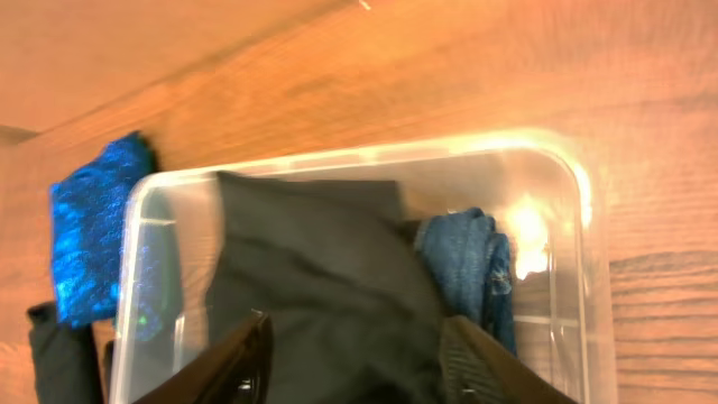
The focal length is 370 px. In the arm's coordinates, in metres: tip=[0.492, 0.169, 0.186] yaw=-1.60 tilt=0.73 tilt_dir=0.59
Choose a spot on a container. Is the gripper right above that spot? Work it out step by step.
Container: pixel (514, 173)
Spot straight below the gripper: (457, 293)
Offset right in the image ≈ 0.035 m
Offset up in the image ≈ 0.054 m
Image right, in the arm's axes = (cos(yaw), sin(yaw)) = (cos(-1.60), sin(-1.60)) = (-0.029, -1.000)
Image up, in the arm's axes = (-sin(yaw), cos(yaw)) = (1.000, -0.029)
Move = offset right × image right + offset up × image up = 0.035 × (-0.029, -1.000) + 0.054 × (1.000, -0.029) = (0.053, -0.037) m
New position = tip + move = (0.492, 0.169) + (0.053, -0.037) = (0.545, 0.132) m
Length of the move = √(0.053² + (-0.037)²) = 0.065 m
Lined up (within 0.02 m)? 0.065 ≥ 0.02, so no
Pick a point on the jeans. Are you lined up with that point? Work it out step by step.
Jeans: pixel (462, 248)
Spot straight below the gripper: (457, 293)
Offset right in the image ≈ 0.003 m
Offset up in the image ≈ 0.024 m
Image right, in the arm's axes = (cos(yaw), sin(yaw)) = (cos(-1.60), sin(-1.60)) = (-0.029, -1.000)
Image up, in the arm's axes = (-sin(yaw), cos(yaw)) = (1.000, -0.029)
Move = offset right × image right + offset up × image up = 0.003 × (-0.029, -1.000) + 0.024 × (1.000, -0.029) = (0.024, -0.004) m
New position = tip + move = (0.492, 0.169) + (0.024, -0.004) = (0.516, 0.165) m
Length of the move = √(0.024² + (-0.004)²) = 0.024 m
Lined up (within 0.02 m)? 0.024 ≥ 0.02, so no
